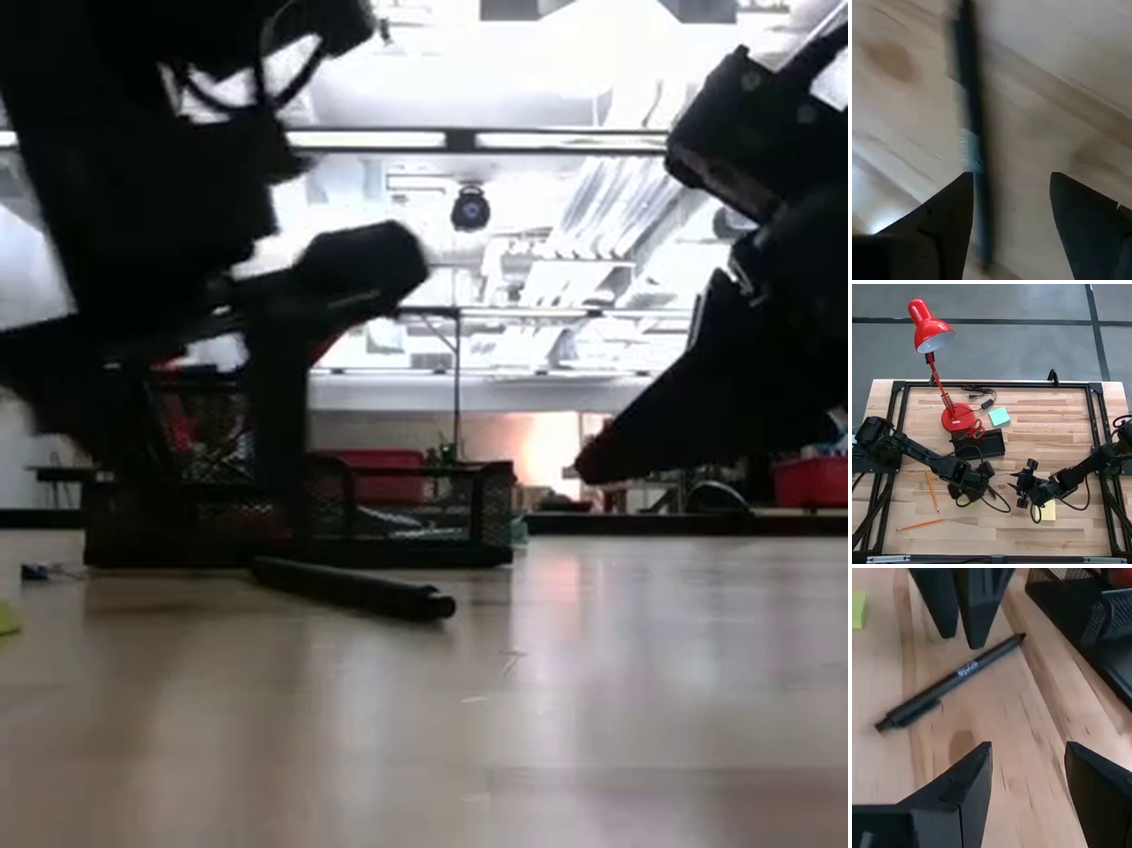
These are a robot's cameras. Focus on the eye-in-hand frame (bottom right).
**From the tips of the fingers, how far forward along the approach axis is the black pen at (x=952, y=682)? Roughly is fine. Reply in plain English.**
Along where the gripper points, the separation between its tips and the black pen at (x=952, y=682) is 8 cm.

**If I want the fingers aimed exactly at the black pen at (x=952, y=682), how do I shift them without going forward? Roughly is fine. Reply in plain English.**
Aligning the claw with the black pen at (x=952, y=682) in the tool frame takes 5 cm to the left and 1 cm up.

